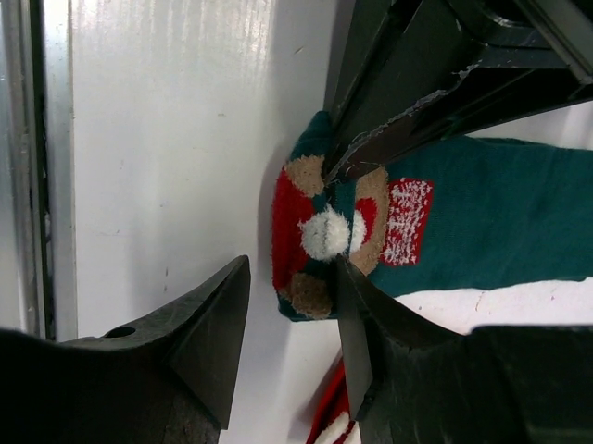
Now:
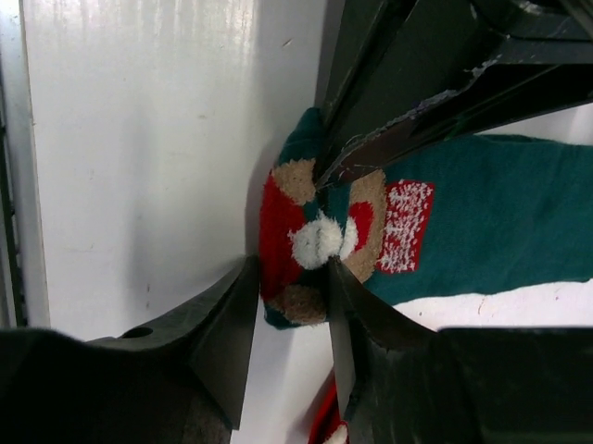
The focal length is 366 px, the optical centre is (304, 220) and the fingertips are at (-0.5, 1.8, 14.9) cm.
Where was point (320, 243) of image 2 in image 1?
[327, 234]
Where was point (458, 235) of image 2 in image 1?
[456, 231]
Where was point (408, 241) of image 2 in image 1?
[409, 236]
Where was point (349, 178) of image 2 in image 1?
[355, 175]
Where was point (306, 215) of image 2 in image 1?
[314, 207]
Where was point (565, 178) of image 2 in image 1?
[558, 179]
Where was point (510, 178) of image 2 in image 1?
[505, 179]
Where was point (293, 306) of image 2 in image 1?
[298, 295]
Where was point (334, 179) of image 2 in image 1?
[341, 175]
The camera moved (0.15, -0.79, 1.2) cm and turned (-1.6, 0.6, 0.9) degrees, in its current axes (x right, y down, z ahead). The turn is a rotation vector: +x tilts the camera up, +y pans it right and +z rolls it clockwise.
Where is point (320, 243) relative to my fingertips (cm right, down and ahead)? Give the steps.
In image 1: (327, 234)
Lens distortion: small
Without the rotation = (327, 234) rotated by (1.6, -0.6, -0.9) degrees = (323, 223)
Parallax in y = 223 - 243 = -20 px
Pixels from centre = 223 - 220 = 3 px
Depth = (focal length * move down - pixels from centre * move ahead) / parallax = (366 * (-0.79) - 3 * 1.2) / (-20) = (-289.14 - 3.6) / (-20) = -292.74 / (-20) = 14.6 cm
Right of the camera = (x - centre x) * depth / focal length = (320 - 304) * 14.6 / 366 = 0.6 cm
Down from the camera = (y - centre y) * depth / focal length = (243 - 220) * 14.6 / 366 = 0.9 cm
Offset = (right, down, depth) - fingertips = (0.6, 0.9, 14.6) - (-0.5, 1.8, 14.9) = (1.1, -0.9, -0.3) cm
Between the fingers? maybe
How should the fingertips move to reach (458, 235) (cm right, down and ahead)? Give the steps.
In image 1: (456, 231)
Lens distortion: small
Without the rotation = (456, 231) rotated by (1.6, -0.6, -0.9) degrees = (452, 218)
Parallax in y = 218 - 235 = -17 px
Pixels from centre = 218 - 220 = -2 px
Depth = (focal length * move down - pixels from centre * move ahead) / parallax = (366 * (-0.79) - (-2) * 1.2) / (-17) = (-289.14 - (-2.4)) / (-17) = -286.74 / (-17) = 16.9 cm
Right of the camera = (x - centre x) * depth / focal length = (458 - 304) * 16.9 / 366 = 7.1 cm
Down from the camera = (y - centre y) * depth / focal length = (235 - 220) * 16.9 / 366 = 0.7 cm
Offset = (right, down, depth) - fingertips = (7.1, 0.7, 16.9) - (-0.5, 1.8, 14.9) = (7.6, -1.1, 2.0) cm
Between the fingers? no
